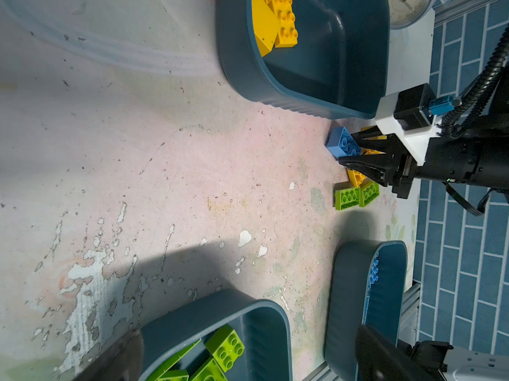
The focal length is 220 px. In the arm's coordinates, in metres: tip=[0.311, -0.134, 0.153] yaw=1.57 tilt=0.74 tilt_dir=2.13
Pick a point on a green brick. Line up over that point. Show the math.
Green brick: pixel (224, 344)
Spot straight below the gripper: (150, 251)
Error right in the picture ≈ 0.066 m
Error up in the picture ≈ -0.104 m
Picture right, in the arm's axes = (cos(yaw), sin(yaw)) = (cos(1.57), sin(1.57)) = (0.001, 1.000)
Picture up, in the arm's axes = (-sin(yaw), cos(yaw)) = (-1.000, 0.001)
Move = error right × picture right + error up × picture up = 0.066 × (0.001, 1.000) + (-0.104) × (-1.000, 0.001) = (0.104, 0.066) m
Goal = tip + move = (0.311, -0.134) + (0.104, 0.066) = (0.415, -0.068) m
Length of the move = √(0.104² + 0.066²) = 0.123 m
Already lined up (within 0.02 m)? 0.123 ≥ 0.02, so no
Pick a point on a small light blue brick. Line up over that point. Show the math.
Small light blue brick: pixel (341, 145)
Spot straight below the gripper: (150, 251)
Error right in the picture ≈ 0.276 m
Error up in the picture ≈ 0.110 m
Picture right, in the arm's axes = (cos(yaw), sin(yaw)) = (cos(1.57), sin(1.57)) = (0.001, 1.000)
Picture up, in the arm's axes = (-sin(yaw), cos(yaw)) = (-1.000, 0.001)
Move = error right × picture right + error up × picture up = 0.276 × (0.001, 1.000) + 0.110 × (-1.000, 0.001) = (-0.110, 0.276) m
Goal = tip + move = (0.311, -0.134) + (-0.110, 0.276) = (0.201, 0.142) m
Length of the move = √((-0.110)² + 0.276²) = 0.297 m
Already lined up (within 0.02 m)? 0.297 ≥ 0.02, so no
